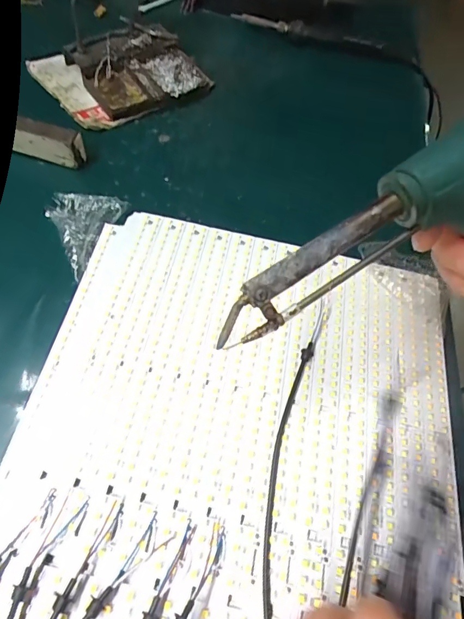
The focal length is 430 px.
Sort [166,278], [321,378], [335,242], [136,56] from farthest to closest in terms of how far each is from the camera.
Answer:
[136,56]
[166,278]
[321,378]
[335,242]

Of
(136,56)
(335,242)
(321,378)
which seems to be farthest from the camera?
(136,56)

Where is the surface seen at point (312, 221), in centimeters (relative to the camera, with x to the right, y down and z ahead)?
(7.2, -7.9, 38.2)

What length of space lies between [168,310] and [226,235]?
0.080 metres

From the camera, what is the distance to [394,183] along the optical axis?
7.79 inches

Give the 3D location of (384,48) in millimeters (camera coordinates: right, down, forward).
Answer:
(179, -306, 501)

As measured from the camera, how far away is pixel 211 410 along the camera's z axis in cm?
25.5

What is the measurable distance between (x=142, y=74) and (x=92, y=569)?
0.428m

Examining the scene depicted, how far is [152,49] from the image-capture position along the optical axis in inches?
17.56

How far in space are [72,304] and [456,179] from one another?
253mm

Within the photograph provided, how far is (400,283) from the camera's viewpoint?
0.320m

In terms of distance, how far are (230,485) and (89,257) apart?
19.8cm

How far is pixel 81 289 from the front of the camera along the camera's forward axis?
31.5 centimetres

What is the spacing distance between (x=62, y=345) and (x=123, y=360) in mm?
54

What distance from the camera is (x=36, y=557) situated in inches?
7.98

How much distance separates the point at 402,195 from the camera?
7.78 inches

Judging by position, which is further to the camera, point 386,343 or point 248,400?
point 386,343

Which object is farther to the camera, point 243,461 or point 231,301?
point 231,301

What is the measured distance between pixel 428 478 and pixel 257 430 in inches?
4.07

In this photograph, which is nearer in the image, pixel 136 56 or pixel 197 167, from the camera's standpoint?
pixel 197 167

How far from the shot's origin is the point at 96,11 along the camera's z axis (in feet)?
1.623

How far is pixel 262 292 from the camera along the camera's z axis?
193mm

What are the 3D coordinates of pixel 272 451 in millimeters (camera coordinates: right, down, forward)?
(23, 82, 246)
